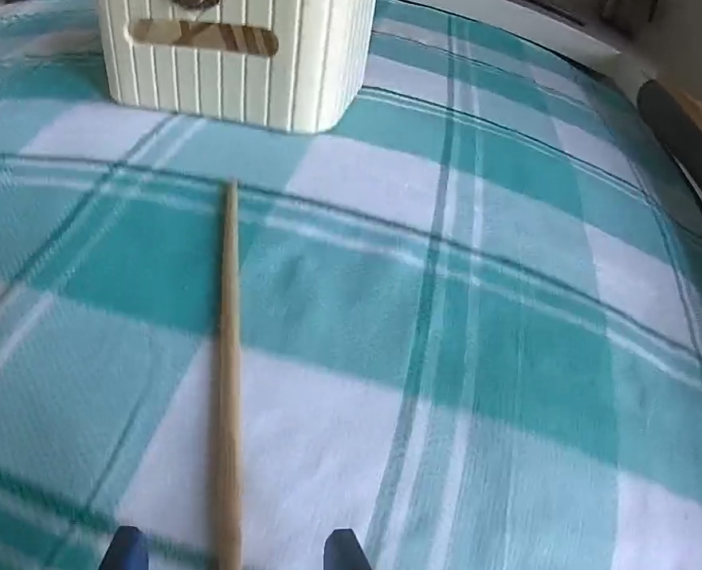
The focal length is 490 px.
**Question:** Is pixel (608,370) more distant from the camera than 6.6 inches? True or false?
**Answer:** True

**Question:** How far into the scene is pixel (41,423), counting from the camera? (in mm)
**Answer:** About 140 millimeters

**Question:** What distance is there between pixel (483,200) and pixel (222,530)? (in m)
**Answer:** About 0.231 meters

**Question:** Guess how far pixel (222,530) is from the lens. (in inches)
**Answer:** About 5.1 inches

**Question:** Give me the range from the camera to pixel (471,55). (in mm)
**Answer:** About 504 millimeters

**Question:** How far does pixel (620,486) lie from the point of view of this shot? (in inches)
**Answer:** About 6.8 inches

